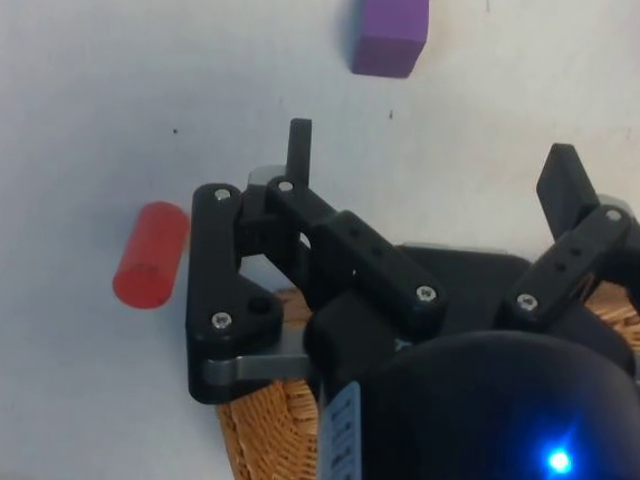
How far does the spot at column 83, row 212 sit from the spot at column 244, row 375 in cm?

27.3 centimeters

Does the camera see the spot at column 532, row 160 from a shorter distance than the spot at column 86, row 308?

yes

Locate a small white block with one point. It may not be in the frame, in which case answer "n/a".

n/a

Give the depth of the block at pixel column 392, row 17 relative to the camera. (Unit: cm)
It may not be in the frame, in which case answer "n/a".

29.3 centimeters

